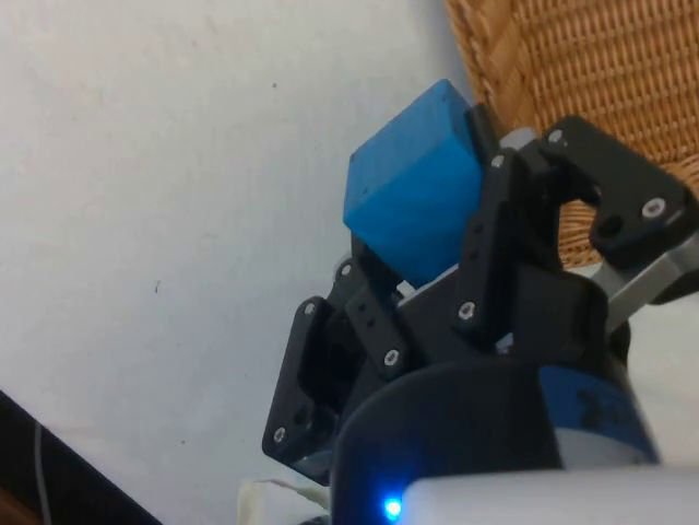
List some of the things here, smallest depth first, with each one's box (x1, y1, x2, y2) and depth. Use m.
- brown wicker basket: [446, 0, 699, 267]; 0.414 m
- white cloth: [237, 481, 328, 525]; 0.748 m

